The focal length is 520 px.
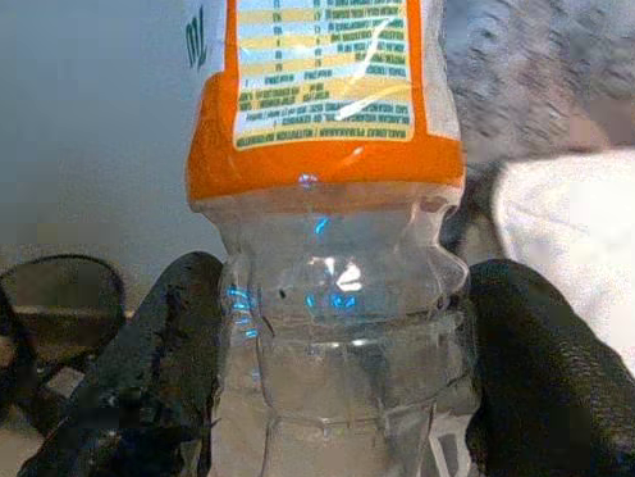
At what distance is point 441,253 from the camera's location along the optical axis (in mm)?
82

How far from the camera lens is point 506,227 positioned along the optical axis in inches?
19.67

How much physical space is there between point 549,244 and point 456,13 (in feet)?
0.748

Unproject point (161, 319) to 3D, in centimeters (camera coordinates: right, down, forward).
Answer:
(-2.2, 1.1, 7.2)

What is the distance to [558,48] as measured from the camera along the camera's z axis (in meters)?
0.497

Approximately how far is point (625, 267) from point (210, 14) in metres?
0.435

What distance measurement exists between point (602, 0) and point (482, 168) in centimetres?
18.2

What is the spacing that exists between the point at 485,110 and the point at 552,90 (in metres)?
0.070

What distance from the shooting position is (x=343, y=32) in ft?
0.241

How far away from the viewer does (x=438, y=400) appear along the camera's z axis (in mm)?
82

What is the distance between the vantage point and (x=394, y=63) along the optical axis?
0.074 metres

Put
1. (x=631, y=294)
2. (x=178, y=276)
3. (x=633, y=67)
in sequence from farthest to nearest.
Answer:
(x=633, y=67) → (x=631, y=294) → (x=178, y=276)

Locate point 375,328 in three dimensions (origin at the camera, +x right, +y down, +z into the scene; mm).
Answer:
(9, 13, 78)

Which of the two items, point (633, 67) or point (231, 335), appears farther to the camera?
point (633, 67)

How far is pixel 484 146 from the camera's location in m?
0.522

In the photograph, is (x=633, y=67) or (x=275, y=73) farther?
(x=633, y=67)

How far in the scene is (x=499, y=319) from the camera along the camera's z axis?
0.078 m
